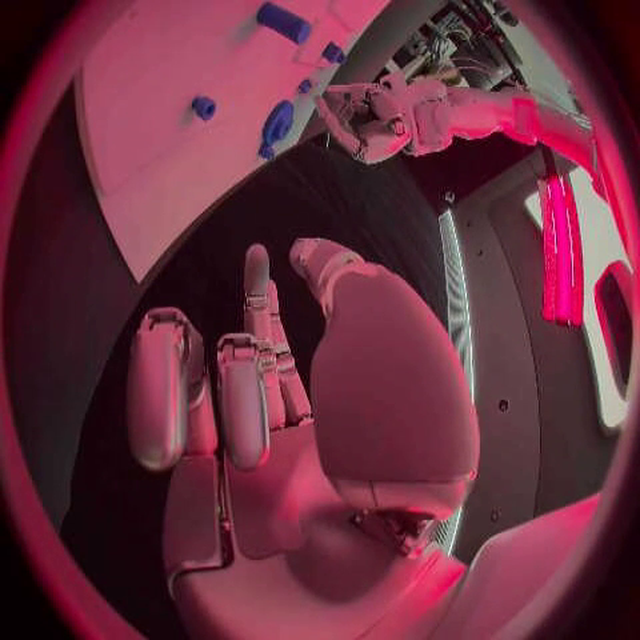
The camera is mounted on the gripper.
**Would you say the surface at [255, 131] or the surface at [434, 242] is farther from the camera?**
The surface at [434, 242] is deeper.

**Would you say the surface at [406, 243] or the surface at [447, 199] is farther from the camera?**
The surface at [447, 199] is deeper.

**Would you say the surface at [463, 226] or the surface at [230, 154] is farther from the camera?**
The surface at [463, 226] is deeper.

